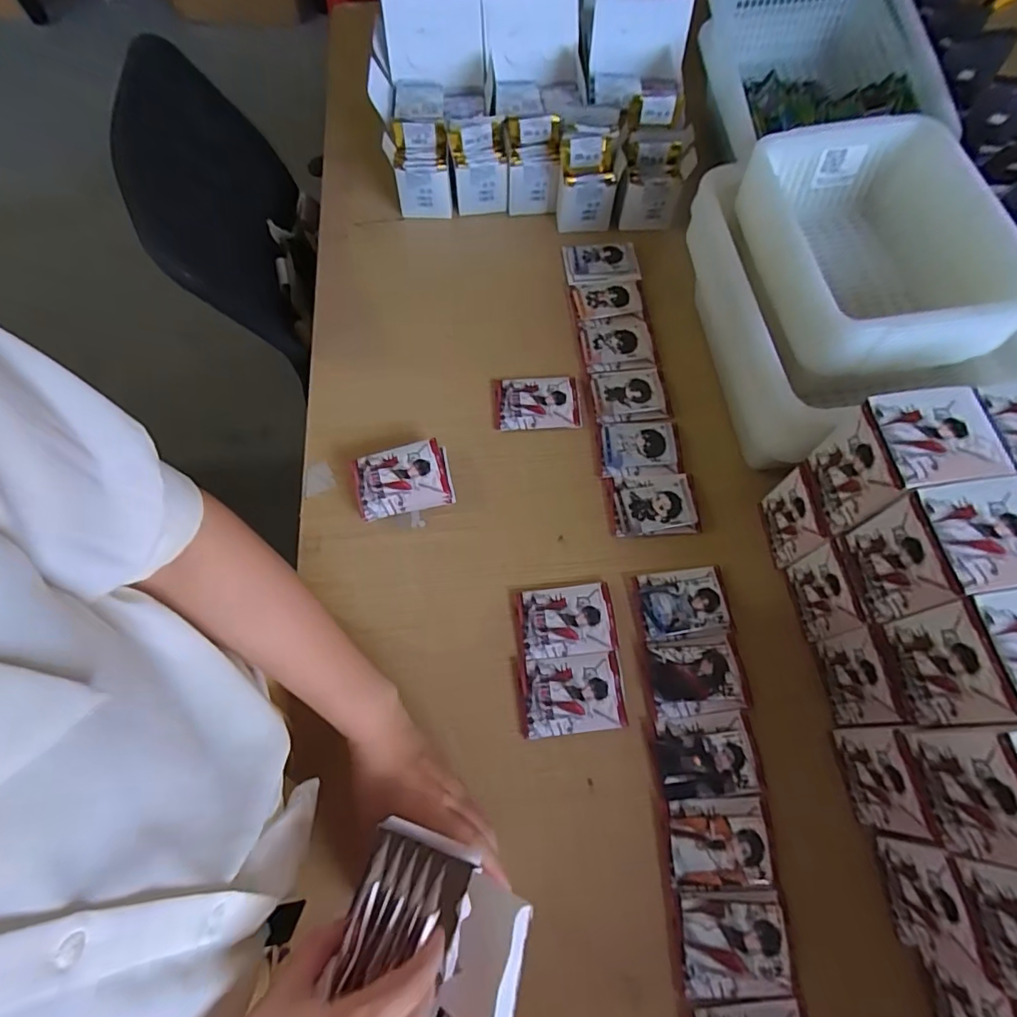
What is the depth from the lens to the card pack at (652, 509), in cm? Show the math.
Edge pixels: (607, 504), (695, 504)
Real span across the line of sight ≈ 10.2 cm
Apparent span = 695 − 607 = 88 px
Focal length ≈ 540 px
Distance from the camera = focal length × real span ÷ apparent span = 540 × 10.2 ÷ 88 = 62.6 cm
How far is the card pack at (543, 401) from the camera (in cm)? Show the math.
Edge pixels: (493, 406), (579, 402)
Real span across the line of sight ≈ 10.7 cm
Apparent span = √((579 − 493)² + (406 − 402)²) = 86 px
Distance from the camera = focal length × real span ÷ apparent span = 540 × 10.7 ÷ 86 = 67.2 cm
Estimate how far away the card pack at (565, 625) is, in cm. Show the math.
Edge pixels: (516, 627), (613, 616)
Real span across the line of sight ≈ 10.3 cm
Apparent span = √((613 − 516)² + (627 − 616)²) = 98 px
Distance from the camera = focal length × real span ÷ apparent span = 540 × 10.3 ÷ 98 = 56.8 cm
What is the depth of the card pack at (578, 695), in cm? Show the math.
Edge pixels: (518, 699), (622, 688)
Real span across the line of sight ≈ 10.4 cm
Apparent span = √((622 − 518)² + (699 − 688)²) = 105 px
Distance from the camera = focal length × real span ÷ apparent span = 540 × 10.4 ÷ 105 = 53.5 cm
